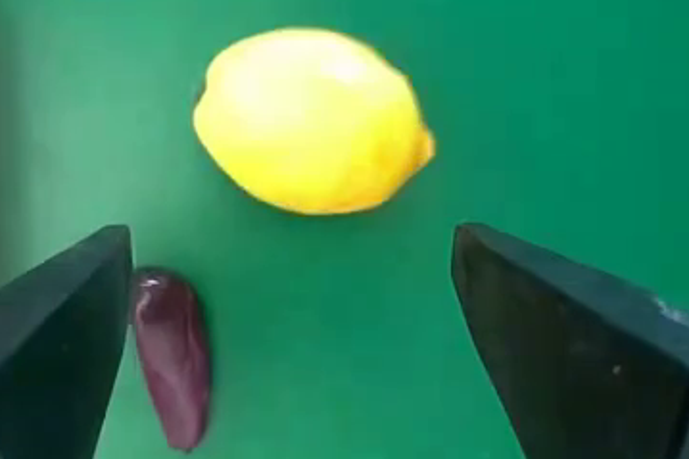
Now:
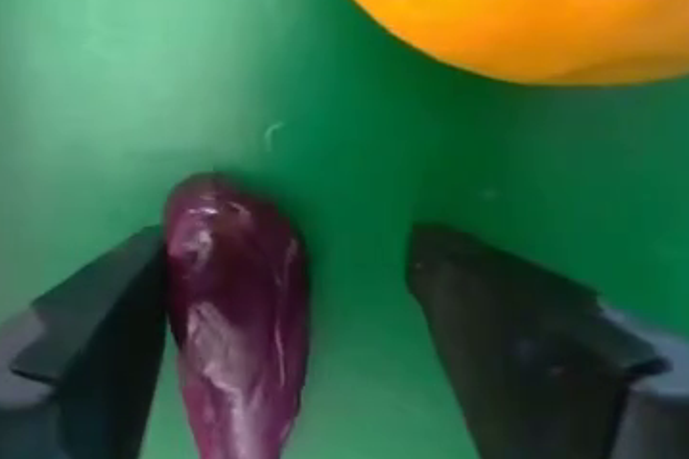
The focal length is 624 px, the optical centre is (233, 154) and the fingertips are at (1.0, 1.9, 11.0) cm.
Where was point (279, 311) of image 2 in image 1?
[190, 329]
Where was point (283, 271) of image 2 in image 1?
[188, 307]
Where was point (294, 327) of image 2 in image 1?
[200, 339]
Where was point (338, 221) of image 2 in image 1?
[220, 291]
